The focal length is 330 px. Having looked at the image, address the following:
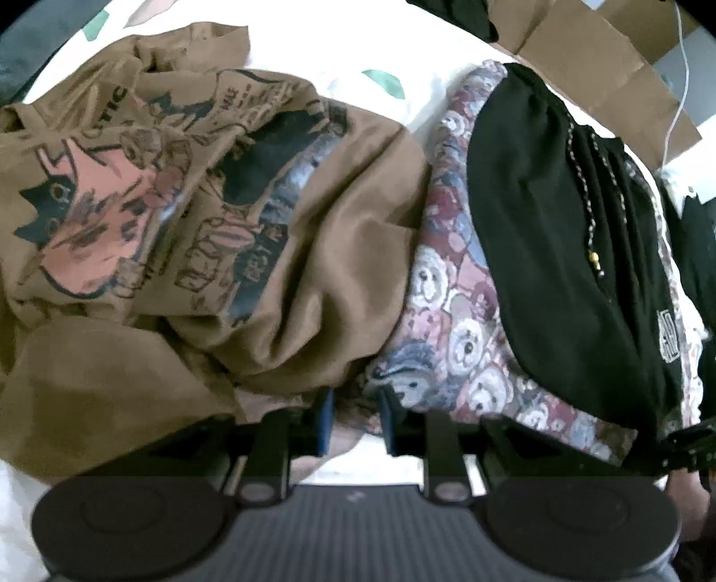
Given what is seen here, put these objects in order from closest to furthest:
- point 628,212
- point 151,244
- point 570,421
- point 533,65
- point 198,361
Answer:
point 151,244
point 198,361
point 570,421
point 628,212
point 533,65

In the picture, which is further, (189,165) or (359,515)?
(189,165)

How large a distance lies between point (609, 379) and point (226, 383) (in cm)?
32.2

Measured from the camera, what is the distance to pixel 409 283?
0.17 m

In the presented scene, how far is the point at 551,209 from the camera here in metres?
0.28

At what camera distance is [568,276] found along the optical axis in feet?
0.85

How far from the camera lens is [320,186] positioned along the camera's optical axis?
17.3 centimetres

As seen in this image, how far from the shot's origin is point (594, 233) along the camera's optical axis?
312 millimetres

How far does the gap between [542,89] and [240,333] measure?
493mm

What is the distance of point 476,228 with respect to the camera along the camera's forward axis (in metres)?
0.22

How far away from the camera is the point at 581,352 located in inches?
9.52

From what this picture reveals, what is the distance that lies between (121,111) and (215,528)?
249mm

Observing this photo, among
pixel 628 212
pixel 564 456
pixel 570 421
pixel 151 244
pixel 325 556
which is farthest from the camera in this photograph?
pixel 628 212

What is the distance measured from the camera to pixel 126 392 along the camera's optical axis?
12.2 centimetres

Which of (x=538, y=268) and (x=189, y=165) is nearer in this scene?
(x=189, y=165)

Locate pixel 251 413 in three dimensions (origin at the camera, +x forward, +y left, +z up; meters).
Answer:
(0.173, 0.059, -0.054)

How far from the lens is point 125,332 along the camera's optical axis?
0.13 m

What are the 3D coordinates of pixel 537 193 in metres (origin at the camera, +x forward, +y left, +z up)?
(0.279, -0.177, 0.122)

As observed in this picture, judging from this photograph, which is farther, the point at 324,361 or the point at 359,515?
the point at 324,361

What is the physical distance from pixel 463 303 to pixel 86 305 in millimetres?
199

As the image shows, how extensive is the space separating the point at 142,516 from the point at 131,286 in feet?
0.37

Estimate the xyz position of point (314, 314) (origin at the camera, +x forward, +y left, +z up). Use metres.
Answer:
(0.145, 0.019, 0.001)
